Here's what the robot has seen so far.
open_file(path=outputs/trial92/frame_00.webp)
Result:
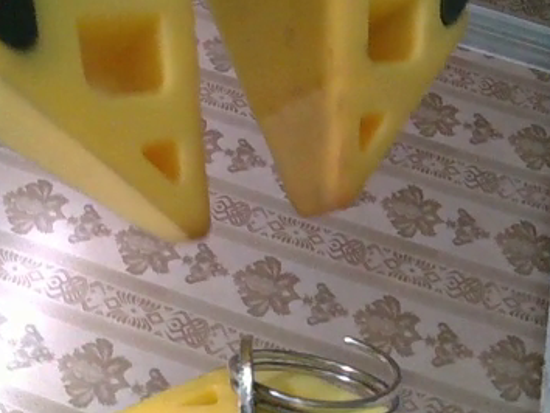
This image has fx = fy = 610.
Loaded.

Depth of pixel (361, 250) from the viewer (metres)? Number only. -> 0.690
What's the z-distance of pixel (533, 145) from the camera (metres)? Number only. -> 0.774
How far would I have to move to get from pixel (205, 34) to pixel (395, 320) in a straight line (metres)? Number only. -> 0.430
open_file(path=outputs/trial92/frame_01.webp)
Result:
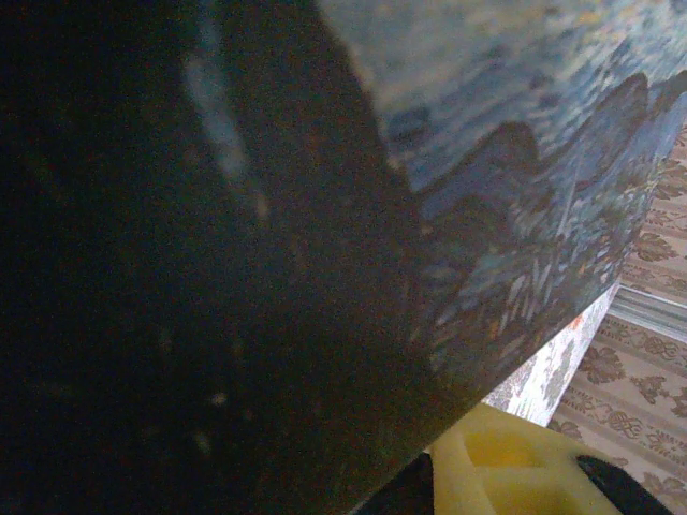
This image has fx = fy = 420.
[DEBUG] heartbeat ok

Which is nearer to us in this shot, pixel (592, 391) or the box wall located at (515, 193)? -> box wall located at (515, 193)
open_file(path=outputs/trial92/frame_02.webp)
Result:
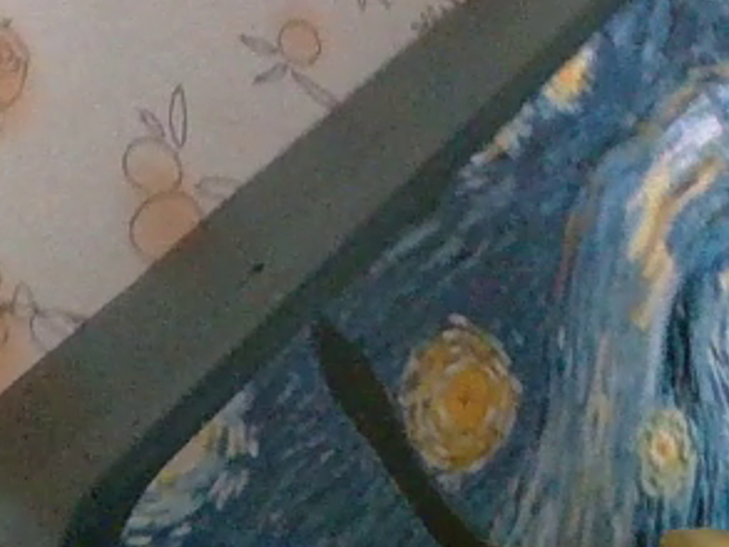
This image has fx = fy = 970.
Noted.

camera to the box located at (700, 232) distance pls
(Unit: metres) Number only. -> 0.107
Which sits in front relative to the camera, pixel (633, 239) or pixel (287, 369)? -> pixel (287, 369)
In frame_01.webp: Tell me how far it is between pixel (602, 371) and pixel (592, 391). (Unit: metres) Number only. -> 0.038
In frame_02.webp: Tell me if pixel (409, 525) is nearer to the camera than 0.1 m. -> yes
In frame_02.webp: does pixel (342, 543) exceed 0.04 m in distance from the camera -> yes
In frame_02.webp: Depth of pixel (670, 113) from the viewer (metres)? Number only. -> 0.106
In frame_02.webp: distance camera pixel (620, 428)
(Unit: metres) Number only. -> 0.098
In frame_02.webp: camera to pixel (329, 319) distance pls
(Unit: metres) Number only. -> 0.082
